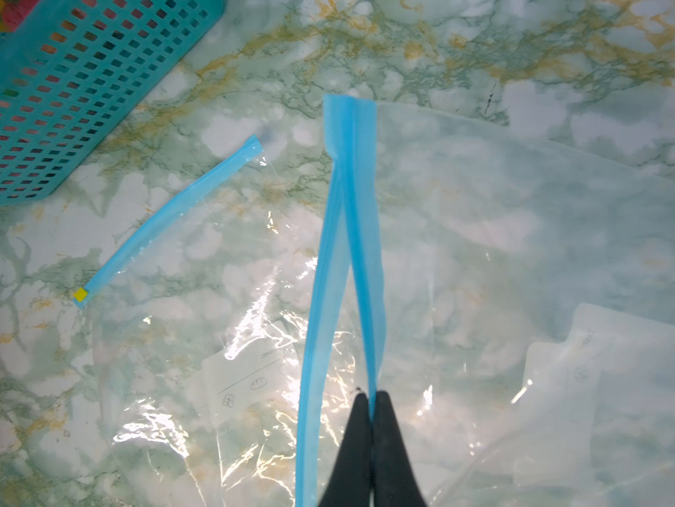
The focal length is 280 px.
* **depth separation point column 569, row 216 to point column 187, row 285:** 8.5 cm
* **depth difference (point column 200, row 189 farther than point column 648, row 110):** 9.2 cm
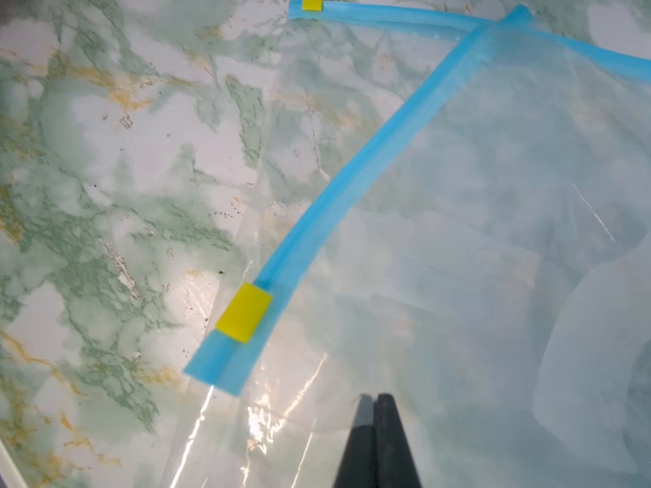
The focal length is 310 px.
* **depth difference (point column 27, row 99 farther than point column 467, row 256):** 5.2 cm
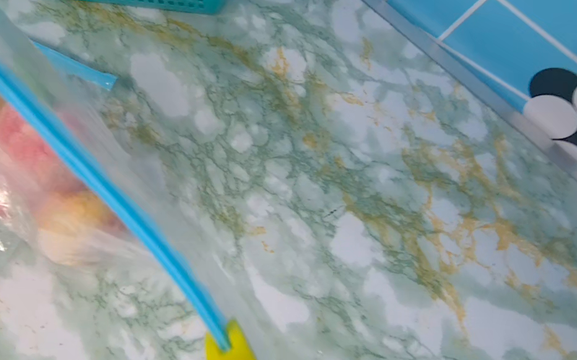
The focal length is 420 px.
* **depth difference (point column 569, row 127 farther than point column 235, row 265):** 10.3 cm
